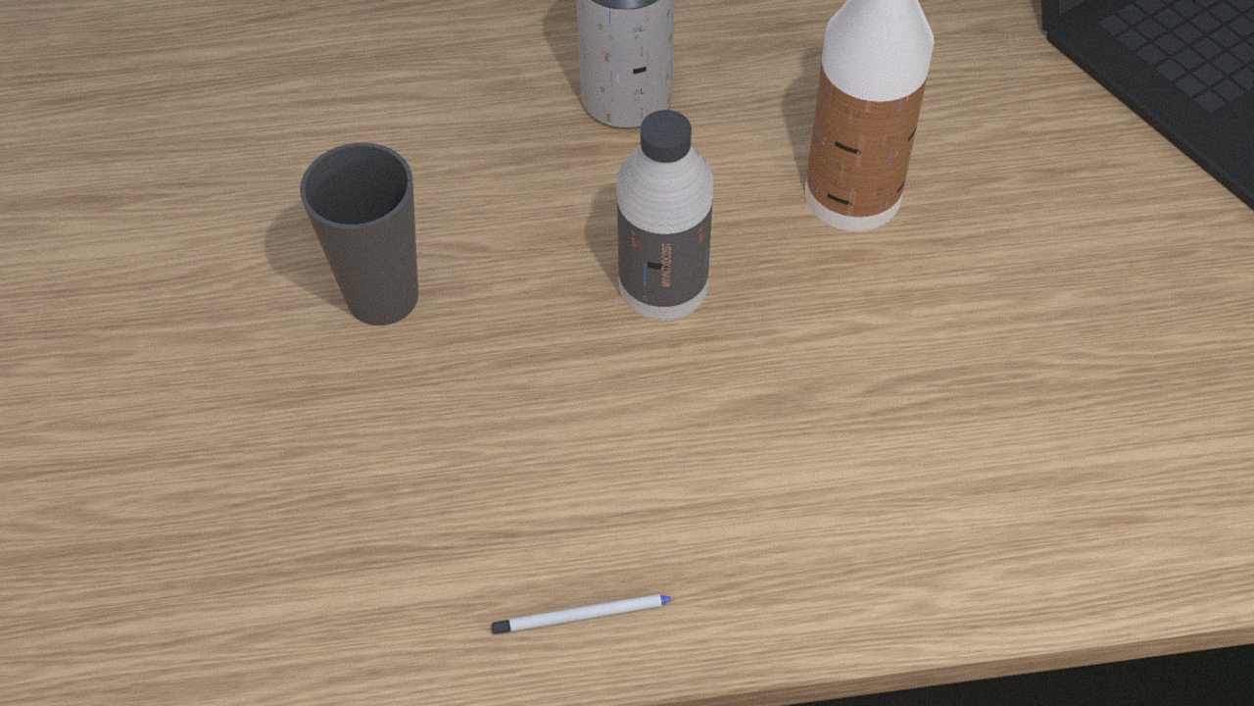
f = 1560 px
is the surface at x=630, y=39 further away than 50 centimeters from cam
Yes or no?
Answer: yes
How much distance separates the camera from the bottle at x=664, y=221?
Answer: approximately 93 centimeters
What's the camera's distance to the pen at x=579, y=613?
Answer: approximately 89 centimeters
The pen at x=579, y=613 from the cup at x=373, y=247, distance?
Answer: approximately 25 centimeters
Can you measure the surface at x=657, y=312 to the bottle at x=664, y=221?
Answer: approximately 9 centimeters
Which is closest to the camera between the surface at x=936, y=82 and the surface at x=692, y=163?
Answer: the surface at x=692, y=163
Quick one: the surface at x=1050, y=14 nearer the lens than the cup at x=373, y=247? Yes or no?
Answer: no
